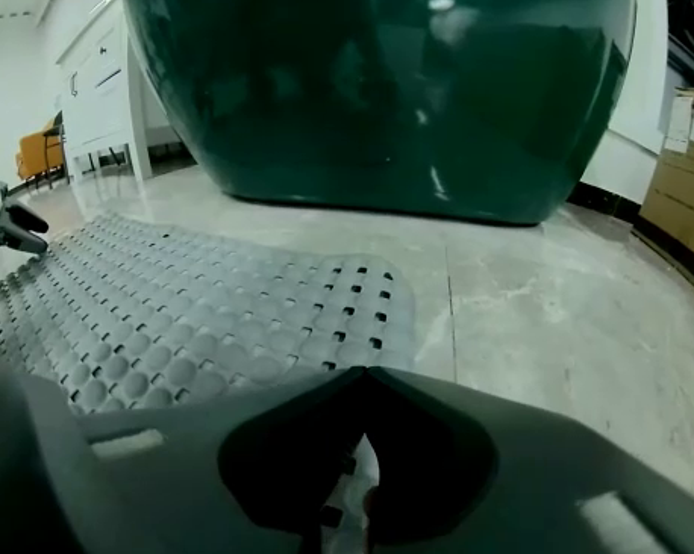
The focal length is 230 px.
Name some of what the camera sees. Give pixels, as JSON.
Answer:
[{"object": "dark green bathtub", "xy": [375, 41]}]

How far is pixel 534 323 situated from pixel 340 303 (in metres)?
0.202

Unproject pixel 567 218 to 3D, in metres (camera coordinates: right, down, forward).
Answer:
(0.635, -0.161, 0.475)

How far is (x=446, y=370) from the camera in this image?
0.163 metres

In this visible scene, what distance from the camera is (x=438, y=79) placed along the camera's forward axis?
0.686ft

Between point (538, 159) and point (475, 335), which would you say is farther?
point (538, 159)

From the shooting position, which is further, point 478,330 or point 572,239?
point 572,239

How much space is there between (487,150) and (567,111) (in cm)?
14.4

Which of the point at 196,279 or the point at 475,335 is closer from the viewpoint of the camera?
the point at 475,335

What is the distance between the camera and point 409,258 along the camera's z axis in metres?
0.285

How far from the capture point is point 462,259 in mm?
285

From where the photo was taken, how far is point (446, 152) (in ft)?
0.938

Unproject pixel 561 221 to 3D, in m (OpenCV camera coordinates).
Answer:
(0.571, -0.141, 0.449)

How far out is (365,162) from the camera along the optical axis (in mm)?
323

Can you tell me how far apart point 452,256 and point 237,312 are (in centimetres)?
26.5

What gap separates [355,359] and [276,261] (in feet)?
0.519

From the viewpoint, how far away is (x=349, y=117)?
27.1cm

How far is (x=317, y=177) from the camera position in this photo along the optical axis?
359mm
